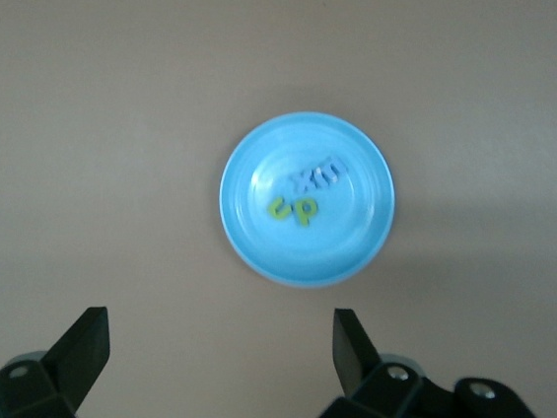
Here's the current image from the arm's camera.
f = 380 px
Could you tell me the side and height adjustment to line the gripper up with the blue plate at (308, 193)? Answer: Right by 9 cm / up by 3 cm
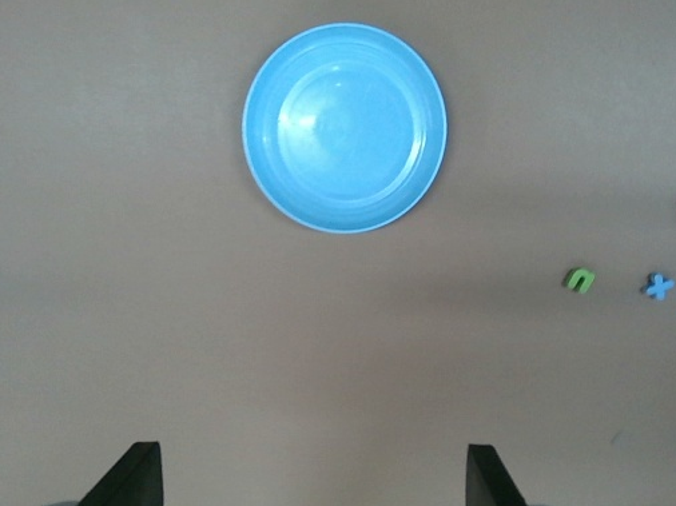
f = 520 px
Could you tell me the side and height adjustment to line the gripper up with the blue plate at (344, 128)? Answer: Right by 1 cm / up by 18 cm
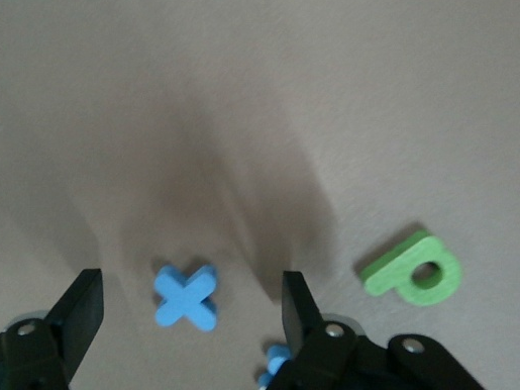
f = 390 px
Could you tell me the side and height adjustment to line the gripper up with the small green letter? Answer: Right by 8 cm / up by 2 cm
